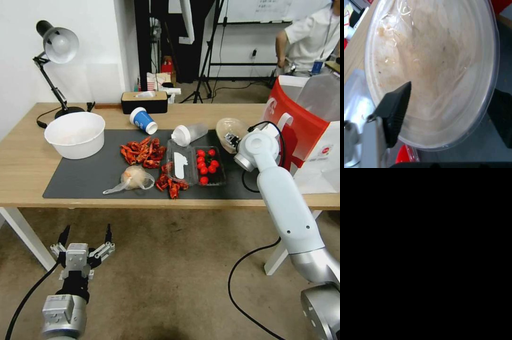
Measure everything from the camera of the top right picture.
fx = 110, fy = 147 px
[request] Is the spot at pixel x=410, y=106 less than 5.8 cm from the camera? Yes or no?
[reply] no
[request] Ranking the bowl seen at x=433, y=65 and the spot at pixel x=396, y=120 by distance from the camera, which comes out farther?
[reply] bowl seen at x=433, y=65
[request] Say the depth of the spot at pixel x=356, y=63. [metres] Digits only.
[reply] 0.372
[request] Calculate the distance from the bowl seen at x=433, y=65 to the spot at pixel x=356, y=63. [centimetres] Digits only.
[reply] 31.1
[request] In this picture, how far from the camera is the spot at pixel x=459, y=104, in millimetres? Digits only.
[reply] 87
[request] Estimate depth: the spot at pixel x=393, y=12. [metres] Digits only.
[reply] 0.201
